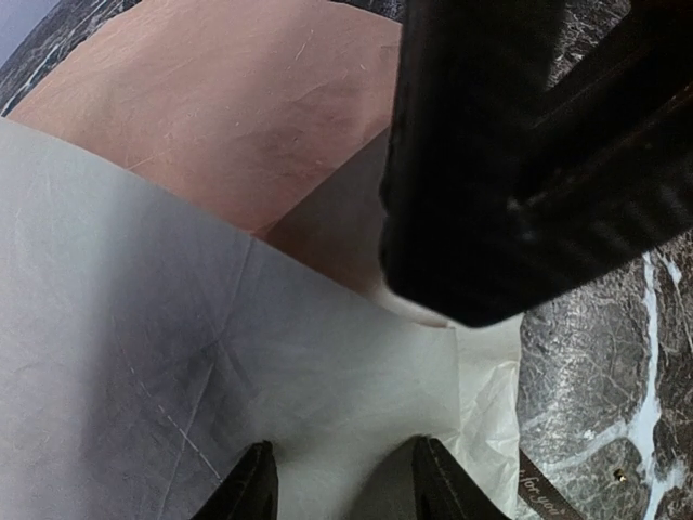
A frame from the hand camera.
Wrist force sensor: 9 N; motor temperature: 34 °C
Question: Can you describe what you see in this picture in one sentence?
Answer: Sheets of pale grey and pinkish tissue-like paper lie on a dark marbled surface with white veins, with a large blurry black part in the upper right and two dark fingertips at the bottom edge.

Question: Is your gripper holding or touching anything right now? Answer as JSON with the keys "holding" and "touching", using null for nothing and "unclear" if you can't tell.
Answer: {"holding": null, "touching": "unclear"}

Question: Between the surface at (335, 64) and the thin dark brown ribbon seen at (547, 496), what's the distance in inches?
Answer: roughly 7.2 inches

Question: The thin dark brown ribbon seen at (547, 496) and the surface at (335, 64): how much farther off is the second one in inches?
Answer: roughly 2.6 inches

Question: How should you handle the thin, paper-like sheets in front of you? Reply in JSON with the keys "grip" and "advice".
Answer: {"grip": "light pinch at an edge", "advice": "Lift slowly and avoid pulling hard, since thin sheets can crease or tear."}

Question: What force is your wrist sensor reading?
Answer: 9 N

